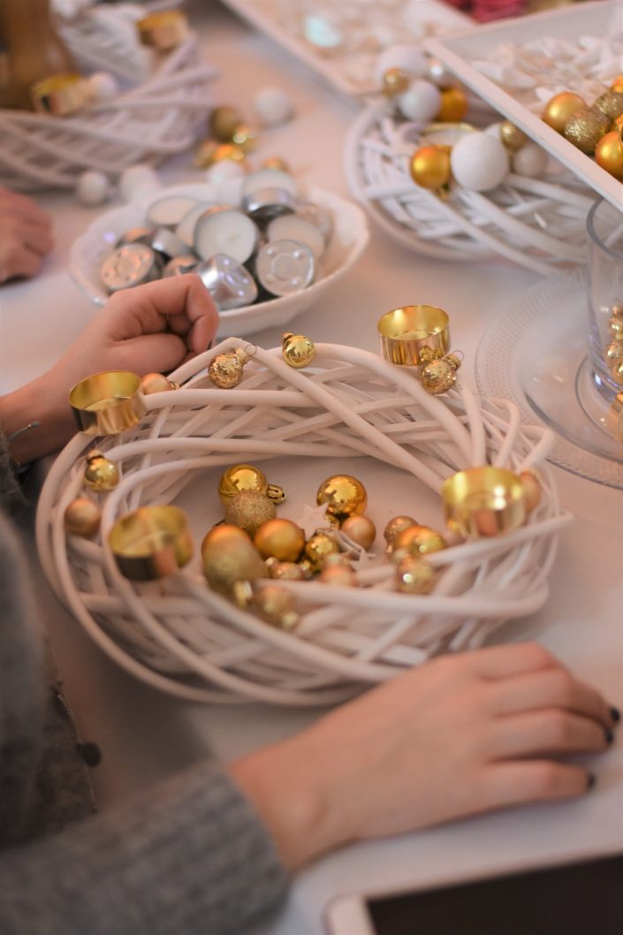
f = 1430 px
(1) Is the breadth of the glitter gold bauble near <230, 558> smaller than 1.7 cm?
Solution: no
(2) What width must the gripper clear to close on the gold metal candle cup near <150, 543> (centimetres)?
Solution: 4.0 cm
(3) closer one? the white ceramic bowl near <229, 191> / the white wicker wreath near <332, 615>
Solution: the white wicker wreath
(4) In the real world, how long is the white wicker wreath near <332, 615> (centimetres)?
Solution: 28.2 cm
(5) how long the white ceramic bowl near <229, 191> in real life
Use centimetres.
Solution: 21.8 cm
